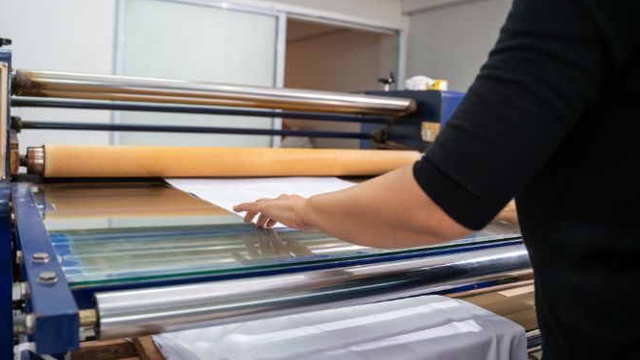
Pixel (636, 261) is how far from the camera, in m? 1.35 meters
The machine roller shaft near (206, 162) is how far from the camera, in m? 2.64 meters
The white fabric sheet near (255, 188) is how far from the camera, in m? 2.57 meters
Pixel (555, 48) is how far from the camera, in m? 1.27 meters
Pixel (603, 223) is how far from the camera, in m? 1.35 meters
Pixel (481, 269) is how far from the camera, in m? 1.82 meters
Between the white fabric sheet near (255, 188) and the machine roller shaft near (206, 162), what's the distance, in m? 0.19 meters
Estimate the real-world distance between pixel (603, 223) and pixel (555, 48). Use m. 0.31 meters
